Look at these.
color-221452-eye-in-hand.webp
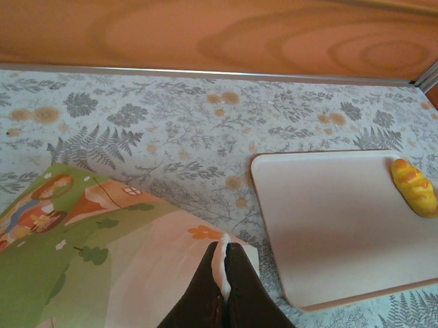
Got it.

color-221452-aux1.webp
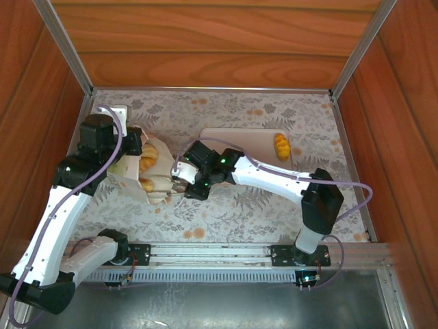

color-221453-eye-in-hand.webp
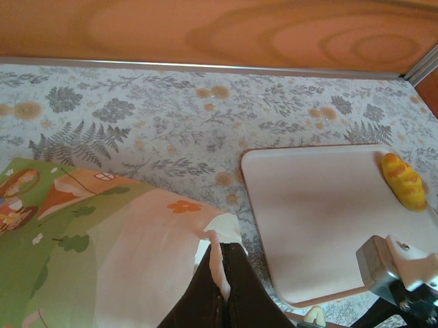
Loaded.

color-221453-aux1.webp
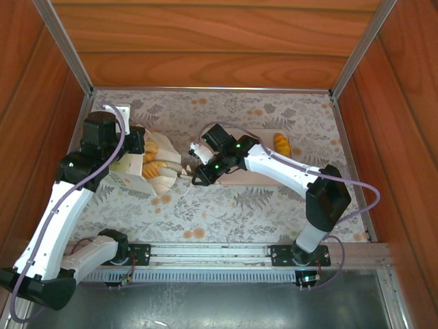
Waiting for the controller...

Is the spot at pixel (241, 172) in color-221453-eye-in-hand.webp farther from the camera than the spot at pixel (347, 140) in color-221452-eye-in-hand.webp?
no
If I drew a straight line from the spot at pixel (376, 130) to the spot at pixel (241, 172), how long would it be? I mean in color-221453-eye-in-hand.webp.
38.0 centimeters
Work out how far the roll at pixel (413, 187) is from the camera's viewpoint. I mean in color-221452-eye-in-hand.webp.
51.7 centimeters
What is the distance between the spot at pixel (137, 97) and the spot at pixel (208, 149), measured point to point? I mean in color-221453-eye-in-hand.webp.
17.3 centimeters
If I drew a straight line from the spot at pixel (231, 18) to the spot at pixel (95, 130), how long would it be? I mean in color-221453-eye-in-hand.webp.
35.7 centimeters
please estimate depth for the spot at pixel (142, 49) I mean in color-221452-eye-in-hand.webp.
56.6 centimeters
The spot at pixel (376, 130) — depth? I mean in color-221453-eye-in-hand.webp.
63.2 centimeters
